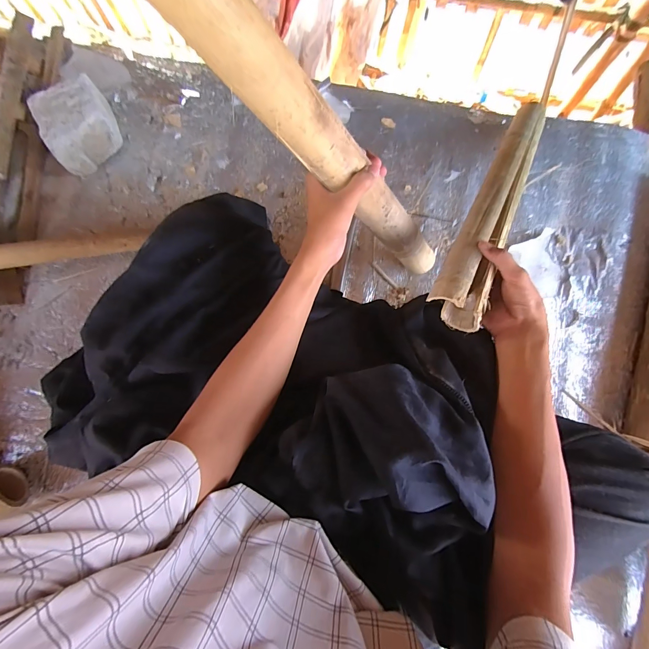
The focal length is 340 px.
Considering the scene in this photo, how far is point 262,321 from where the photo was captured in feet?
1.352

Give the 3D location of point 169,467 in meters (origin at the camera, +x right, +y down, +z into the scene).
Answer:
(-0.133, 0.123, 0.288)

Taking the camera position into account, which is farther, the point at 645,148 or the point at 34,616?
the point at 645,148

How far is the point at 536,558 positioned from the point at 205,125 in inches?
33.20

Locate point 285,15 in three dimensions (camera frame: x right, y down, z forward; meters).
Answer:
(-0.117, -0.925, 1.003)

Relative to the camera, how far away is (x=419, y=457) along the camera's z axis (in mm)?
313

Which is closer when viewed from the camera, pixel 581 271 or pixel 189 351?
pixel 189 351

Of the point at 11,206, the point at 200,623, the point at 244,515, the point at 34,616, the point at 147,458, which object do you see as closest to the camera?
the point at 34,616

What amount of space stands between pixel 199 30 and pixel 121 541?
1.177 ft

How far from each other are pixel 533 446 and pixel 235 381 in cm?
33.8

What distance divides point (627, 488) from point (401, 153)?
0.628m

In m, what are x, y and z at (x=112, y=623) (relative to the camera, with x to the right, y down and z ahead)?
(-0.118, 0.166, 0.187)

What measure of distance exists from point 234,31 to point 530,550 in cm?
51.6

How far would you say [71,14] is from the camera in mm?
1424

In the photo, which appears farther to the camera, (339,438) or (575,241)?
(575,241)

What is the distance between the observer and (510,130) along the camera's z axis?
616 millimetres

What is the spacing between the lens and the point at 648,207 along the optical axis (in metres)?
0.643

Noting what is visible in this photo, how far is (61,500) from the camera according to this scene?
0.705 feet

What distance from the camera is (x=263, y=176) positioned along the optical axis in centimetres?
66.2

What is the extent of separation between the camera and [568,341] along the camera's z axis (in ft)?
1.914

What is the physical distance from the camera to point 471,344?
447 mm

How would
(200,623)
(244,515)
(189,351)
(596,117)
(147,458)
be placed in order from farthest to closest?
(596,117) > (189,351) > (244,515) > (147,458) > (200,623)

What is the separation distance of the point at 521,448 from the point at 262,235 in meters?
0.446
